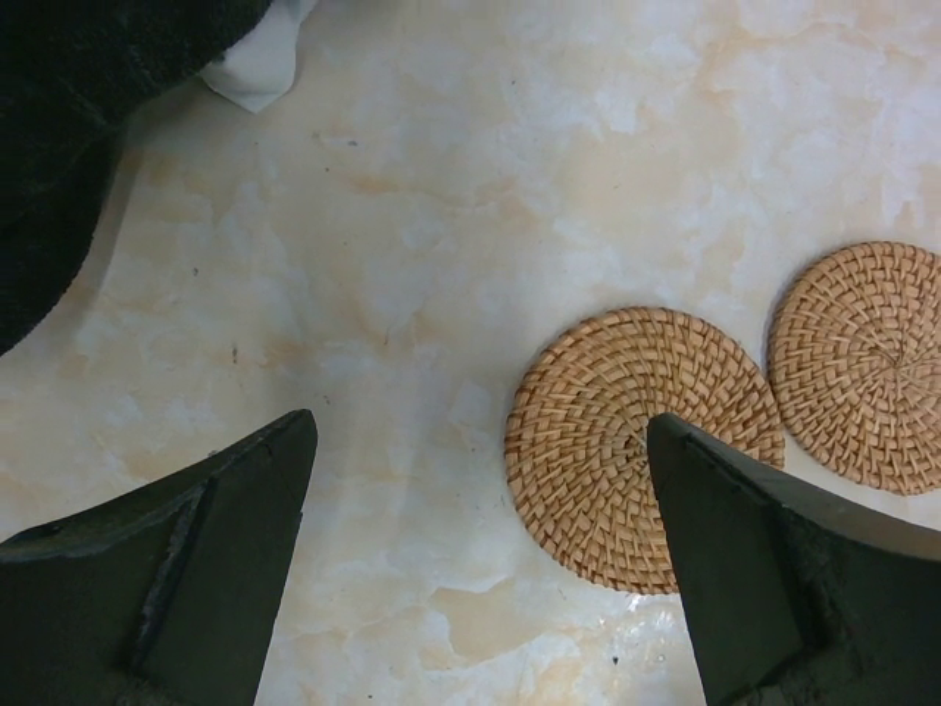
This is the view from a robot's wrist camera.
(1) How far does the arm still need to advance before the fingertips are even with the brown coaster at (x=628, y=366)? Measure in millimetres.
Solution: 55 mm
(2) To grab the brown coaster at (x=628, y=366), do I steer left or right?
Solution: Right
